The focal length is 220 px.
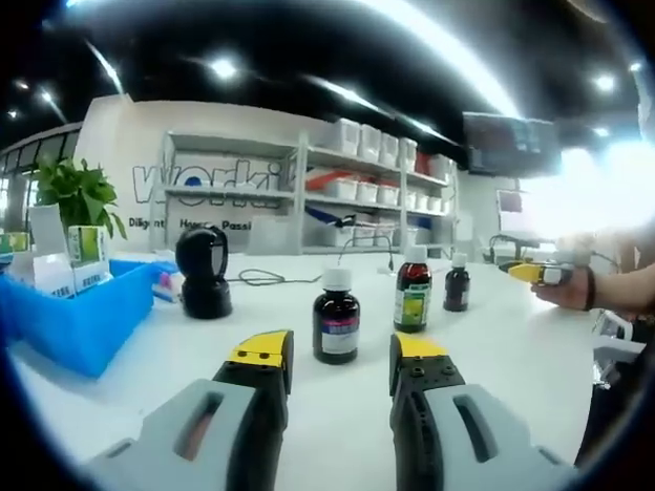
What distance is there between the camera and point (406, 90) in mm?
2736

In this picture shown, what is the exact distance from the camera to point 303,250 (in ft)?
7.569

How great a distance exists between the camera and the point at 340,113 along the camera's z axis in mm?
3098

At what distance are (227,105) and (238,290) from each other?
2.936 m

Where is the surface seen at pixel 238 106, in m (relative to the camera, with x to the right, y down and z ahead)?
(-1.204, -1.855, 2.398)

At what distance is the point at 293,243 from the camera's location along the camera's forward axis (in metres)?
2.127

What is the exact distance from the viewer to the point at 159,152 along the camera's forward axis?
4.967 feet

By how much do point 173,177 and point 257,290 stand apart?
8.087 ft

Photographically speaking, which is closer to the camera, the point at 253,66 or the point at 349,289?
the point at 349,289

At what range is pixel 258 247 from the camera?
6.215 ft

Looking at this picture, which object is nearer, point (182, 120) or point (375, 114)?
point (182, 120)

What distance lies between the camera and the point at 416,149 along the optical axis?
11.487ft

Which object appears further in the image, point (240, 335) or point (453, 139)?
point (453, 139)

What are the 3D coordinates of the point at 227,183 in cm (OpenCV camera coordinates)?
(-121.5, -74.9, 243.3)

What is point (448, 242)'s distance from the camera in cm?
350.6

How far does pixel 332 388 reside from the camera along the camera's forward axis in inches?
6.22

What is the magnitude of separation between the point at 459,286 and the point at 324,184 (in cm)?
267.8

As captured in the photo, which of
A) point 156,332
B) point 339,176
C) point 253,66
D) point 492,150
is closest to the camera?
point 156,332

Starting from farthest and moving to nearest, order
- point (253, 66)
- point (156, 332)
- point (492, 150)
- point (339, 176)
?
1. point (339, 176)
2. point (253, 66)
3. point (492, 150)
4. point (156, 332)

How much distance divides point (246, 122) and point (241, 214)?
48.97 inches

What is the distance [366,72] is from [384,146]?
115.8cm

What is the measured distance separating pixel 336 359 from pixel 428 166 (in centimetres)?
430.9

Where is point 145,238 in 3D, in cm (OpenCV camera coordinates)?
(-211.3, -7.2, 194.5)
